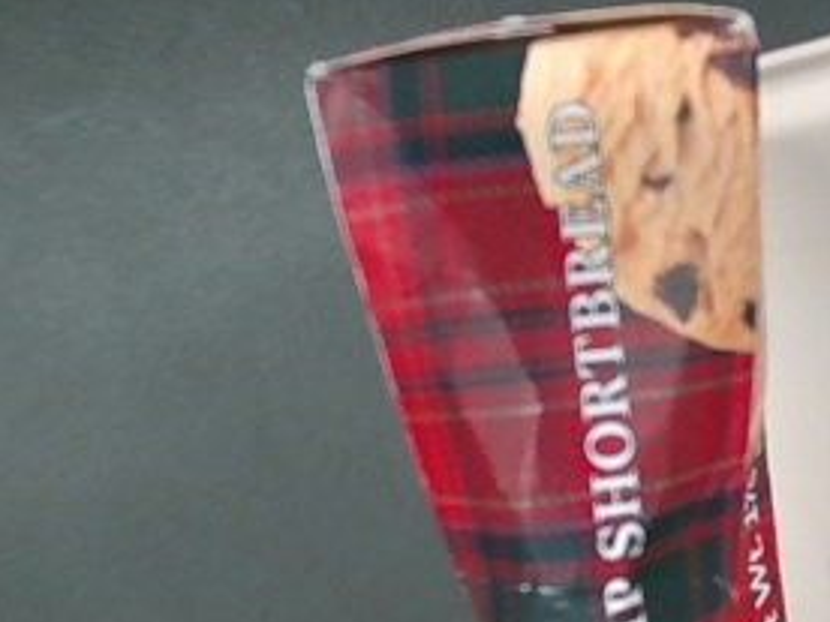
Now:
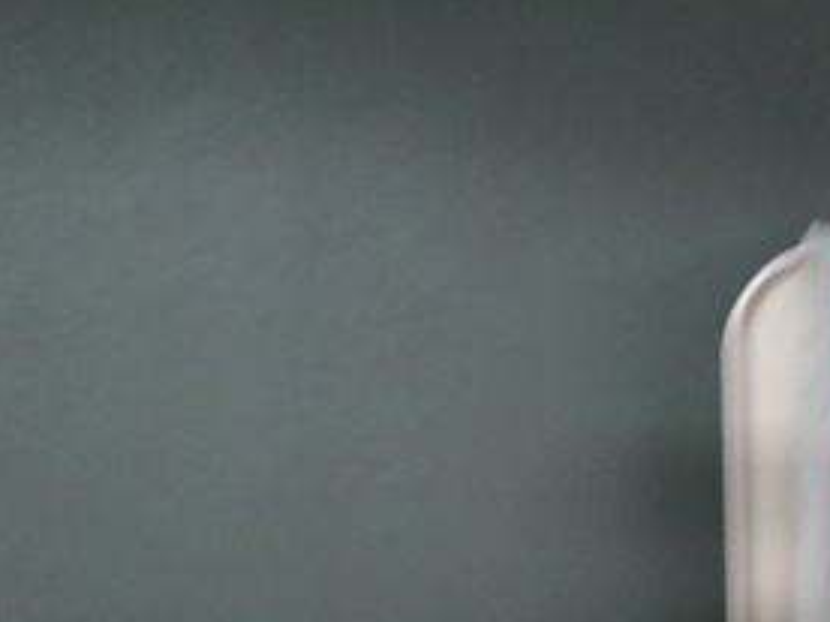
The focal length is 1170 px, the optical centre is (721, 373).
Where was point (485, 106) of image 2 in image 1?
[45, 14]
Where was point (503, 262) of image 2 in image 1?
[140, 233]
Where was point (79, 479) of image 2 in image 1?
out of view
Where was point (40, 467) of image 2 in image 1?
out of view
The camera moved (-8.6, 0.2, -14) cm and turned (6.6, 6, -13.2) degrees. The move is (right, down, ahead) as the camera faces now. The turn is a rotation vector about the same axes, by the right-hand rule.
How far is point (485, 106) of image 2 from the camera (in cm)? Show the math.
In image 1: (45, 14)
Lens distortion: small
Without the rotation = (45, 14) rotated by (-6.6, -6, 13.2) degrees = (-9, -23)
Parallax in x = -9 - 485 = -494 px
Pixels from centre = -9 - 721 = -730 px
Depth = (focal length * move right - pixels from centre * move ahead) / parallax = (1170 * (-8.6) - (-730) * (-14)) / (-494) = (-10062 - 10220) / (-494) = -20282 / (-494) = 41.1 cm
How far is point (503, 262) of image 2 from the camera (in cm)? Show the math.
In image 1: (140, 233)
Lens distortion: small
Without the rotation = (140, 233) rotated by (-6.6, -6, 13.2) degrees = (24, 214)
Parallax in x = 24 - 503 = -479 px
Pixels from centre = 24 - 721 = -697 px
Depth = (focal length * move right - pixels from centre * move ahead) / parallax = (1170 * (-8.6) - (-697) * (-14)) / (-479) = (-10062 - 9758) / (-479) = -19820 / (-479) = 41.4 cm
